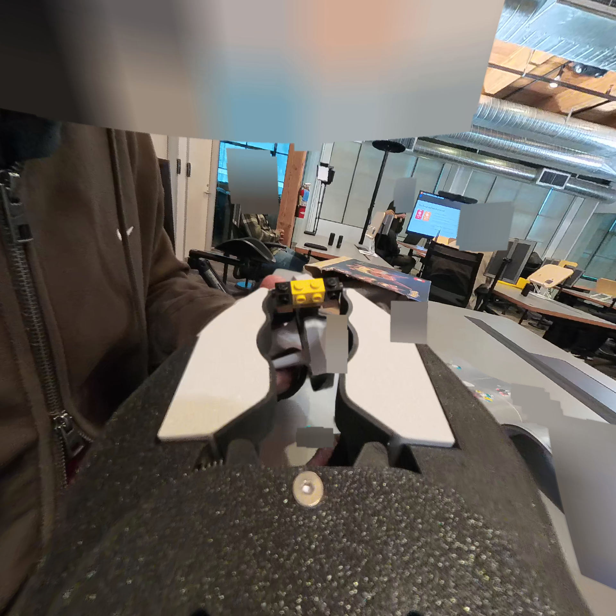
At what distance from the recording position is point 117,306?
20.6 centimetres

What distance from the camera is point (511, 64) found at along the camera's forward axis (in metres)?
3.160

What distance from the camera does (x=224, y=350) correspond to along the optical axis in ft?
0.286

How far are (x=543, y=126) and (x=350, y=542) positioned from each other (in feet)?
18.606

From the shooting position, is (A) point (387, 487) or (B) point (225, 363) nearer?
(A) point (387, 487)

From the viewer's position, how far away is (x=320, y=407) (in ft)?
0.918

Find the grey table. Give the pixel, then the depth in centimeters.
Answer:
(483, 343), 57.0 centimeters

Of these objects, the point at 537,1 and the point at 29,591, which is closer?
the point at 29,591

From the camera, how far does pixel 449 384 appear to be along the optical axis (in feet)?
0.255

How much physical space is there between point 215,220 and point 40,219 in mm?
4431

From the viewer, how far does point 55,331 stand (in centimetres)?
15.5

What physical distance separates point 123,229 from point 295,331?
6.55 inches

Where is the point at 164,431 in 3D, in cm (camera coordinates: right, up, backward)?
(-3.5, -3.0, -6.3)

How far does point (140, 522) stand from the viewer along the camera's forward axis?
1.76 inches

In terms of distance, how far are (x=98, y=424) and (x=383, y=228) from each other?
3.614m

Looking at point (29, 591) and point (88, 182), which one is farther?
point (88, 182)

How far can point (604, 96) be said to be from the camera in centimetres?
310.5

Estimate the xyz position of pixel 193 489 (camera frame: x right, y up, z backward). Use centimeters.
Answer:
(-2.2, -3.5, -4.9)
